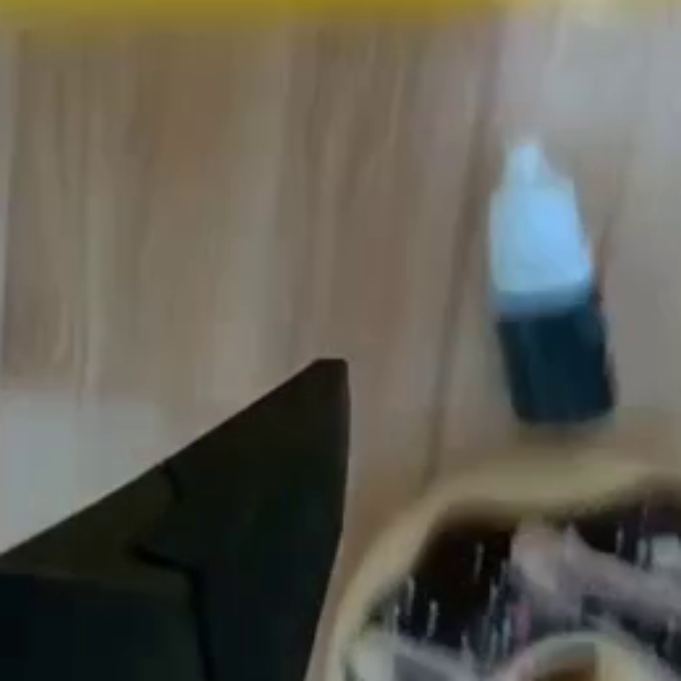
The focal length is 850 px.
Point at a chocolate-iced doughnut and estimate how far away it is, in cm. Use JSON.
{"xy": [527, 622], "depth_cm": 13.7}
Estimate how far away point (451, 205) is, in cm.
15.2
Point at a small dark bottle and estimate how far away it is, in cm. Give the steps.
Position in the image: (546, 315)
Endpoints: (517, 144), (566, 423)
Span in pixels = sqrt((566 - 517)**2 + (423 - 144)**2) = 283 px
True span ~ 5.2 cm
Distance from the camera = focal length * true span / span in pixels = 850 * 5.2 / 283 = 15.6 cm
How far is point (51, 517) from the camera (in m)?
0.154
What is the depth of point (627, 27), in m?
0.150
